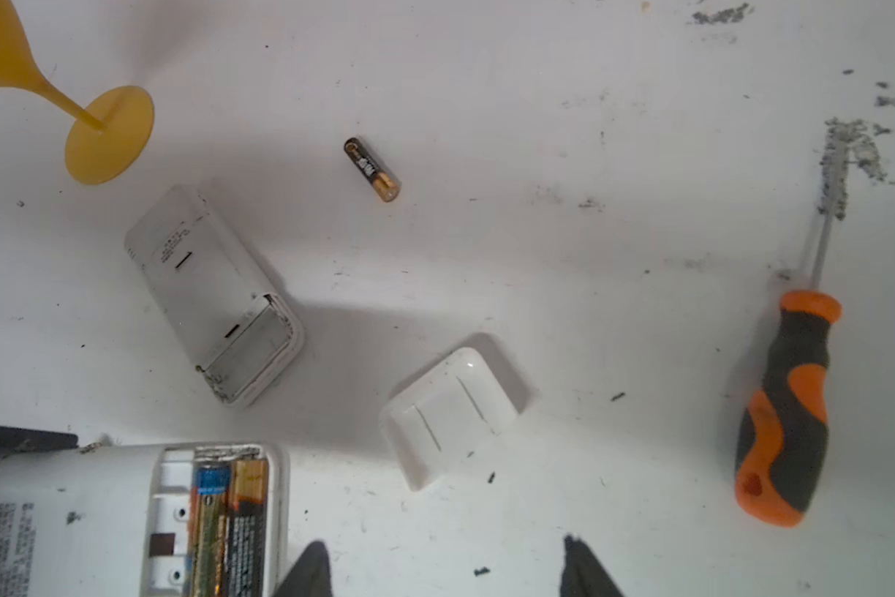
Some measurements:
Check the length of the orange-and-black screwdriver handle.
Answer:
8.0 cm.
